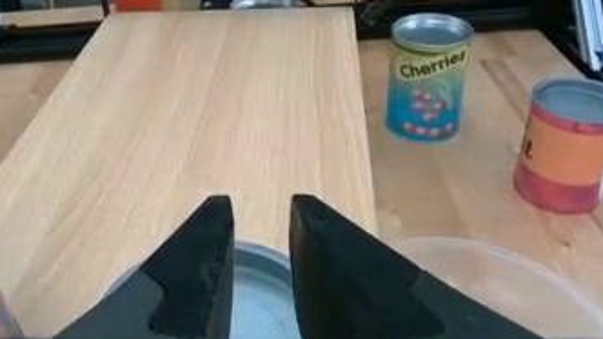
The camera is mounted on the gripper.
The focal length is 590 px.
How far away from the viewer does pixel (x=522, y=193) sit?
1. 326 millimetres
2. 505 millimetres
2
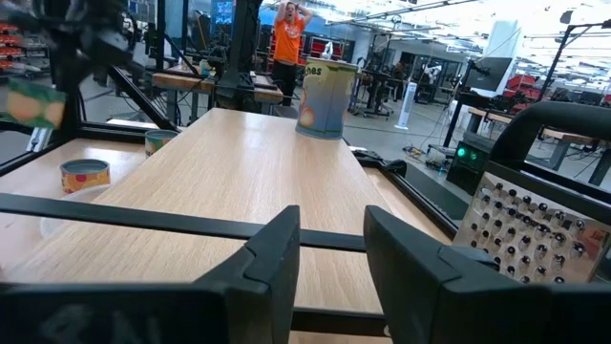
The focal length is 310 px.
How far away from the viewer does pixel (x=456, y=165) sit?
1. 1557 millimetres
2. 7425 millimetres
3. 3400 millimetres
3
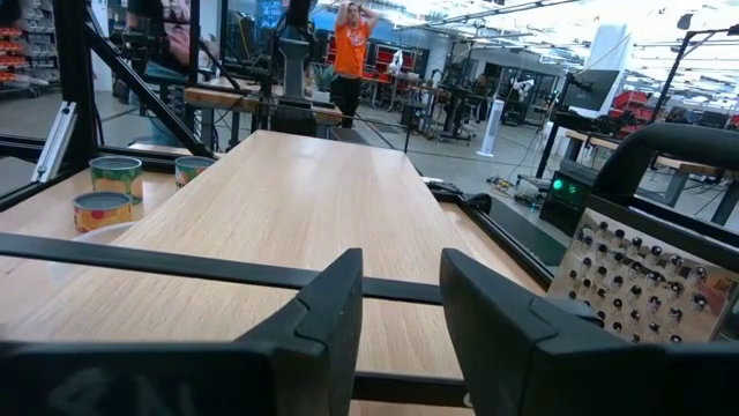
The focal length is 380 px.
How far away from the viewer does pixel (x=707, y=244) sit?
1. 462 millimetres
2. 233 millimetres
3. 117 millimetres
2
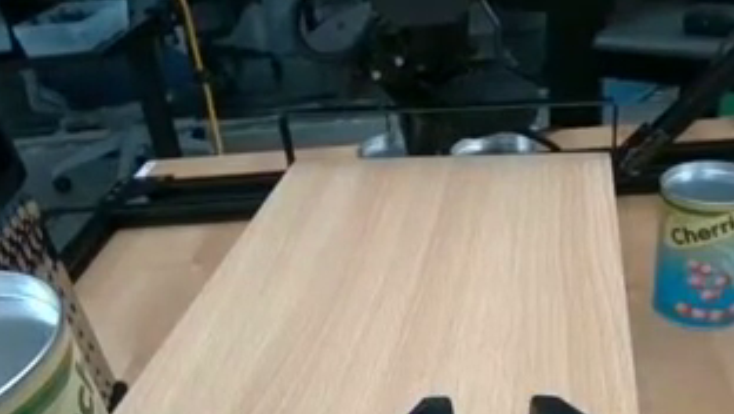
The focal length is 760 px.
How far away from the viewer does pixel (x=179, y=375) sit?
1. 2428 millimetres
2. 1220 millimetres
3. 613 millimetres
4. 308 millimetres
4
